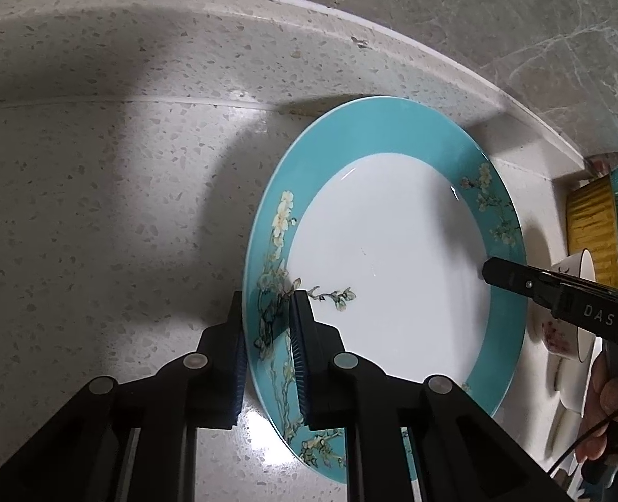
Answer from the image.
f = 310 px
[request] closest to cam between the point at (20, 256) and the point at (475, 291)?
[reply] The point at (20, 256)
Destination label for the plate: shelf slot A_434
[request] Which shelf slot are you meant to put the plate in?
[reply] Slot A_434
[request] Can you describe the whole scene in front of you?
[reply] A plate with a white centre, a teal rim and painted blossom branches is on a pale speckled surface, with black gripper jaws reaching in from the bottom. On the right, a hand is near a black device, with a floral cup and a ridged yellow object close by. A grey veined surface fills the top right corner.
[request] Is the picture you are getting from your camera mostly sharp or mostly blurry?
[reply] Sharp
[request] Distance of the teal-rimmed plate located at (385, 273) from the lens (cm)?
[reply] 17.6 centimeters
[request] how far away is the point at (22, 215) from the camera in this shot
I need it in cm.
[reply] 10.5 centimeters
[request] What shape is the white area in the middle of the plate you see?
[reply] Round, seen as an oval
